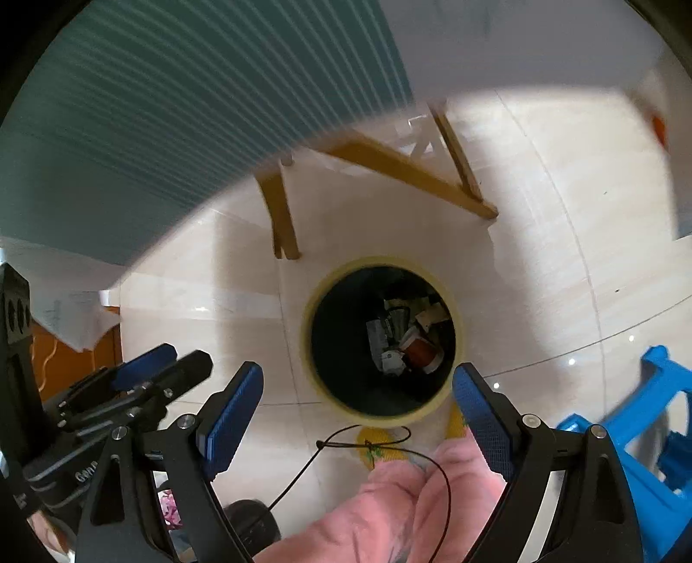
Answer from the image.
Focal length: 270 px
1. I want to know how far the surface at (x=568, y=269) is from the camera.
Maybe 44.8 centimetres.
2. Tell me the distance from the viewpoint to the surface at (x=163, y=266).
Close to 98.2 centimetres.
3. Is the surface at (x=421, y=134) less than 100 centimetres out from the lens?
yes
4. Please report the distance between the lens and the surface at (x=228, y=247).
80.5 centimetres.
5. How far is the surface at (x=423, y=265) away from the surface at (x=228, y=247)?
I get 62.8 centimetres.
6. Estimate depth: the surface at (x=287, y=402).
The camera is 68.2 centimetres from the surface at (x=287, y=402).
